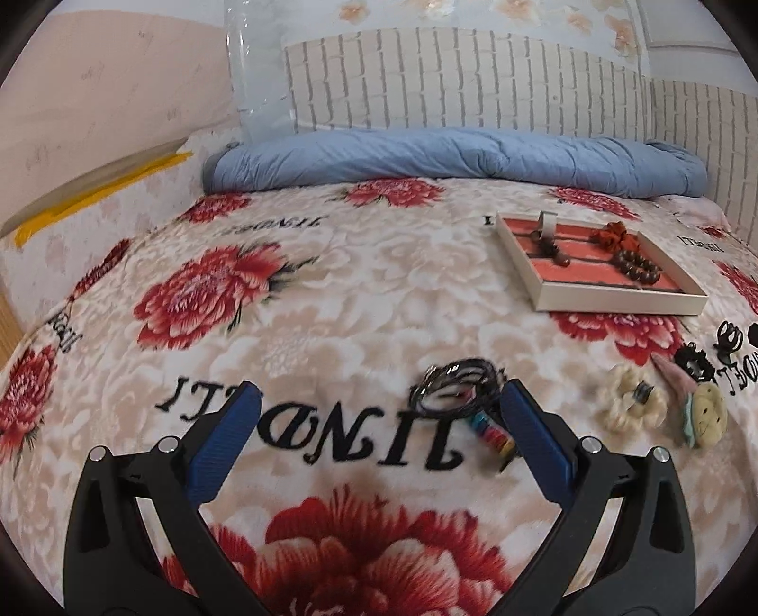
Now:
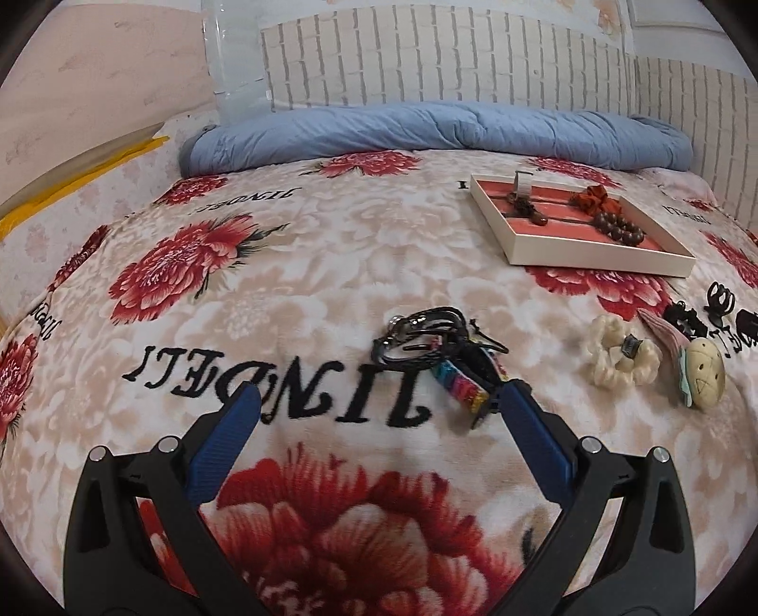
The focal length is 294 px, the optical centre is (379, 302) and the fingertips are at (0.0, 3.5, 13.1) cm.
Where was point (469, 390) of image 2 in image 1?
[499, 438]
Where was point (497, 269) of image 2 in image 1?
[523, 315]
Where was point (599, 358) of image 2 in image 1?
[613, 406]
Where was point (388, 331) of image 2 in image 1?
[425, 381]
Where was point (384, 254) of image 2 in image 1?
[416, 297]
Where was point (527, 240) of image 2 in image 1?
[552, 287]
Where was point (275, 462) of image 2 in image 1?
[321, 500]
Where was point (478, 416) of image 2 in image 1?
[506, 462]
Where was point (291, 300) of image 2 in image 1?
[328, 342]
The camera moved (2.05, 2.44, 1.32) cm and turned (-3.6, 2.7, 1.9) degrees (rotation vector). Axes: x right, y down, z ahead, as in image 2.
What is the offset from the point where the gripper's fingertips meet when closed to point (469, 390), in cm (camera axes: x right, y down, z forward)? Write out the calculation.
Match in image 1: (499, 438)
Lens distortion: too large to triangulate
Depth by eye ≈ 16.3 cm
Right of the camera ≈ 5.4 cm
Down from the camera ≈ 5.2 cm
Offset = (right, down, depth) − fingertips = (5.4, 5.2, 16.3) − (0.0, 3.5, 13.1) = (5.4, 1.7, 3.2) cm
Between the fingers? no
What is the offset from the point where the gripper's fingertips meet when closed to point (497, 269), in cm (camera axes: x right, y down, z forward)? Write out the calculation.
Match in image 1: (523, 315)
Lens distortion: too large to triangulate
Depth by eye ≈ 28.2 cm
Right of the camera ≈ 12.1 cm
Down from the camera ≈ -3.3 cm
Offset = (right, down, depth) − fingertips = (12.1, -3.3, 28.2) − (0.0, 3.5, 13.1) = (12.1, -6.8, 15.1) cm
Between the fingers? no
